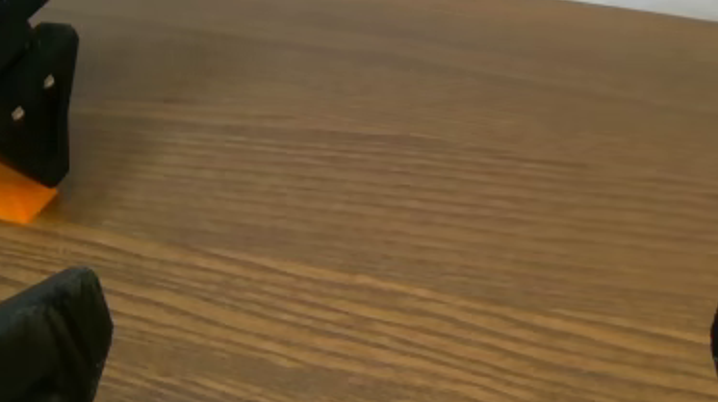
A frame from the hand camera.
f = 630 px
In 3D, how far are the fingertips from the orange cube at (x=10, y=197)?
29.8 centimeters.

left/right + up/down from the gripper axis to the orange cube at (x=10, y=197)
Left by 20.6 centimeters; down by 11.4 centimeters.

